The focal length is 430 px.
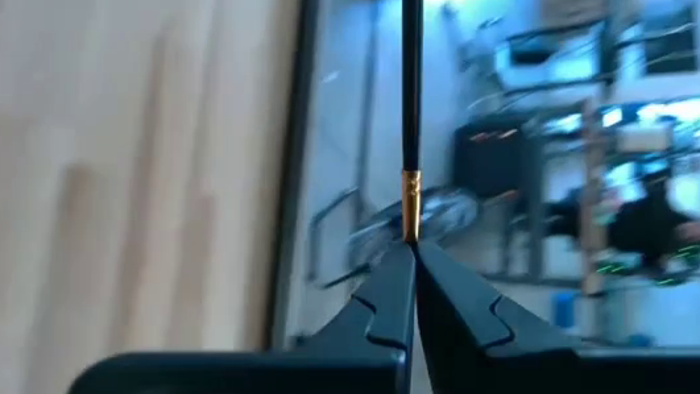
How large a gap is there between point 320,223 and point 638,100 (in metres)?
2.75

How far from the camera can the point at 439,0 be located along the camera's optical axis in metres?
2.72

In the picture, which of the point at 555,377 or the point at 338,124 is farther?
the point at 338,124

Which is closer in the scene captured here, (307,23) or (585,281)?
(307,23)

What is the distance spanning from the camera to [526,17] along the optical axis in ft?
11.85

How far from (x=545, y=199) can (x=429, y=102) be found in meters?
1.04

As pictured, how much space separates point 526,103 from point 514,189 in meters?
1.08

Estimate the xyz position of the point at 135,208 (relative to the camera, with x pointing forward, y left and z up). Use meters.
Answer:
(0.318, 0.154, -0.008)

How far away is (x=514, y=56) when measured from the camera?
3.40 meters

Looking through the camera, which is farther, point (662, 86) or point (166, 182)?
point (662, 86)

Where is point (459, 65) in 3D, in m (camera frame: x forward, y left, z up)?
(3.003, -0.791, 0.950)

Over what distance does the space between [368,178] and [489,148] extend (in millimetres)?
1113

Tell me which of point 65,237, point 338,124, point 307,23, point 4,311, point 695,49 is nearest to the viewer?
point 4,311

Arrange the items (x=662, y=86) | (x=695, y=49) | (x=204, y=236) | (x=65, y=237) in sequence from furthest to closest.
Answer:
(x=662, y=86), (x=695, y=49), (x=204, y=236), (x=65, y=237)

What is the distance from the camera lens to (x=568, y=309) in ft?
10.70

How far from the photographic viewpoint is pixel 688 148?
3045mm

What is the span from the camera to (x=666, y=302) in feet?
9.63

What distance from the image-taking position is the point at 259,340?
410mm

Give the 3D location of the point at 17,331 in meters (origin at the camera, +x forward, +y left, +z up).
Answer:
(0.264, 0.193, -0.078)

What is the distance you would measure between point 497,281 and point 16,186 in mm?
3020

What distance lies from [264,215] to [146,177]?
0.387 ft

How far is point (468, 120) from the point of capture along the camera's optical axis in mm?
3148

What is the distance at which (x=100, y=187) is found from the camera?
11.77 inches
